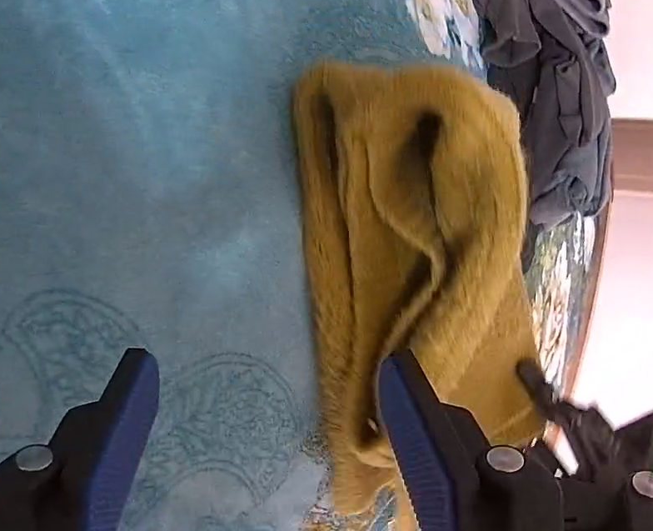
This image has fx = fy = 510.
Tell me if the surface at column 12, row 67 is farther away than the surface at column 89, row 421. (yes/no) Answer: Yes
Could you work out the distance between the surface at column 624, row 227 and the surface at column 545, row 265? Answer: Approximately 2.316 m.
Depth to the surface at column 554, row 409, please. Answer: Maybe 0.308 m.
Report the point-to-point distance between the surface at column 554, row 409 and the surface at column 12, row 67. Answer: Approximately 0.347 m.
